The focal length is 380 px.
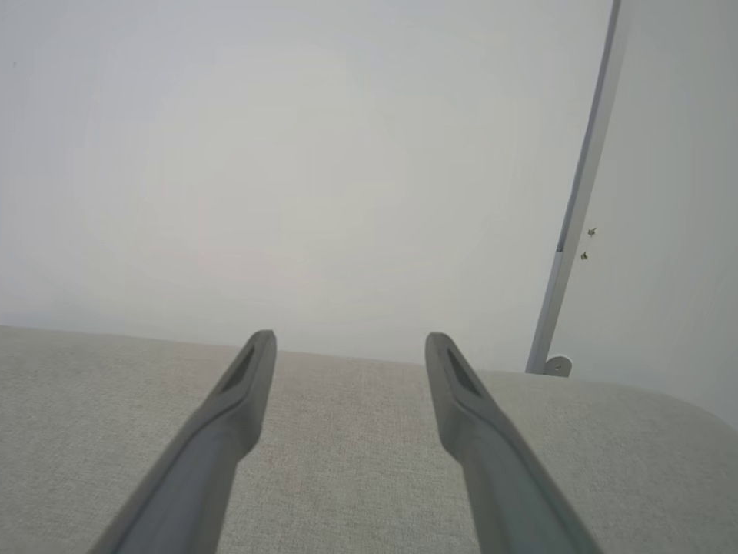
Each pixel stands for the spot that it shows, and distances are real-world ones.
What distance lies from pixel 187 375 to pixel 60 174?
41.9cm

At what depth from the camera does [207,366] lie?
398 millimetres

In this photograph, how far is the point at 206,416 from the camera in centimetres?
7.6

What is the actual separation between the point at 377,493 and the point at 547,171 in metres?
0.431

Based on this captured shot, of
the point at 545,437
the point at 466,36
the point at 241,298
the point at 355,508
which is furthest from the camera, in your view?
the point at 241,298

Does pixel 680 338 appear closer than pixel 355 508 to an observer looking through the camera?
No

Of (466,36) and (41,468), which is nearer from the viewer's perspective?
(41,468)

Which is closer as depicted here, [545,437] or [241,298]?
[545,437]

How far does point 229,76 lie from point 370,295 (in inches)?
13.98

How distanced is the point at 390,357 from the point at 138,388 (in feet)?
1.204

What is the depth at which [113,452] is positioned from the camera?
276 mm

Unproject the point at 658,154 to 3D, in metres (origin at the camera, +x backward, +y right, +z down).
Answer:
(-0.536, 0.396, -0.168)

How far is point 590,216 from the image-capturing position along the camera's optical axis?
1.889 ft

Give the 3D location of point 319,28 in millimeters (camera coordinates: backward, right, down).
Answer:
(-452, -60, -300)

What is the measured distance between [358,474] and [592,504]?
165 mm

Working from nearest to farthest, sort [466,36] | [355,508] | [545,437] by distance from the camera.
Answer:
[355,508], [545,437], [466,36]

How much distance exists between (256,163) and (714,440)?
23.21 inches

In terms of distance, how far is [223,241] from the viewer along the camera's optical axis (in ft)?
1.851

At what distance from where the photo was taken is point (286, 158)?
513mm

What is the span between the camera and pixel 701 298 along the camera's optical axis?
607 mm

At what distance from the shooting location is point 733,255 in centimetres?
57.8

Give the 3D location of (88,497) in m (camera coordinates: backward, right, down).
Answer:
(-0.239, -0.190, 0.149)

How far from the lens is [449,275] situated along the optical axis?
56.0cm
